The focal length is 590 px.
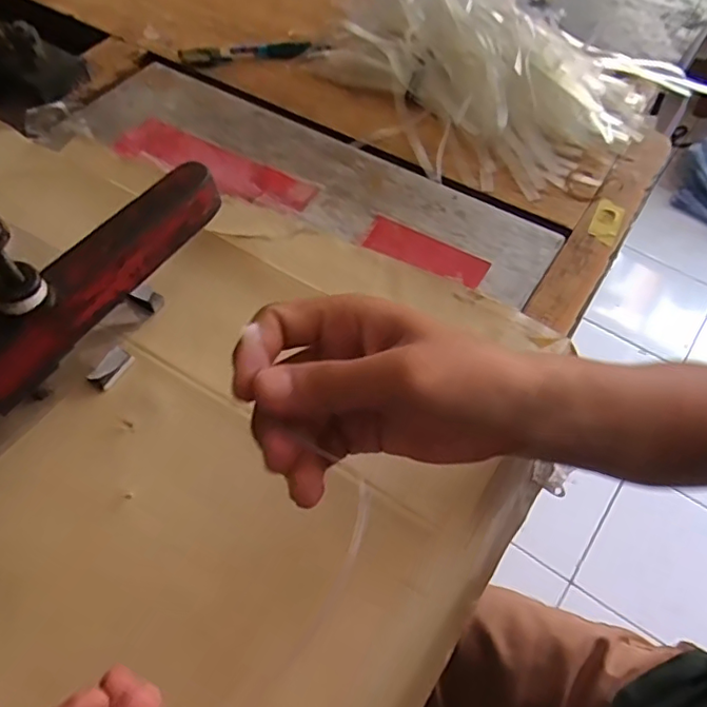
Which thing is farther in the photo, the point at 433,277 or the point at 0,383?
the point at 433,277

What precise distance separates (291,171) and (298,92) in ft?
0.38

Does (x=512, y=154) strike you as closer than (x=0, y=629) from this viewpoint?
No

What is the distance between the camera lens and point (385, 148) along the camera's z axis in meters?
0.48

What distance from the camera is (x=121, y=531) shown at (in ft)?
1.01

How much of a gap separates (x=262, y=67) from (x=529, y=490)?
43.6 cm

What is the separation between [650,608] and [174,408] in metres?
1.17

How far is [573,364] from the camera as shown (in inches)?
10.91

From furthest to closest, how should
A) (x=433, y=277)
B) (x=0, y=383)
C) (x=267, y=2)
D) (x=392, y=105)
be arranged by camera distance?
(x=267, y=2)
(x=392, y=105)
(x=433, y=277)
(x=0, y=383)

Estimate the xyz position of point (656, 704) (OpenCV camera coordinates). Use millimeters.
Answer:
(222, 257, 416)

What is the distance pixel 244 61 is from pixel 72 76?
0.485ft

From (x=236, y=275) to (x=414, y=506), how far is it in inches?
7.67

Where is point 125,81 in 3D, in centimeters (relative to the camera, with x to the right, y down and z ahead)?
(-20.1, -24.2, 54.4)

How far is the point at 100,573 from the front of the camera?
298 mm

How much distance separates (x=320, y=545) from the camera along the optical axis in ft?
0.98

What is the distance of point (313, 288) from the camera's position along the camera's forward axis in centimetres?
39.2

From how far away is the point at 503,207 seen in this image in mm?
440

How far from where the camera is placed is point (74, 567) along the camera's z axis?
0.985 ft

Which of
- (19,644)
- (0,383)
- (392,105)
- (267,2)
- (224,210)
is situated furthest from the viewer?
(267,2)

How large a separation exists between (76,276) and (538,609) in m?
0.45

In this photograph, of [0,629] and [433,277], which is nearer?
[0,629]

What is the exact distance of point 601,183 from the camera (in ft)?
1.47

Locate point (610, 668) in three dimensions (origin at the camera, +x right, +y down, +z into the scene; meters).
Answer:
(0.207, 0.253, 0.460)
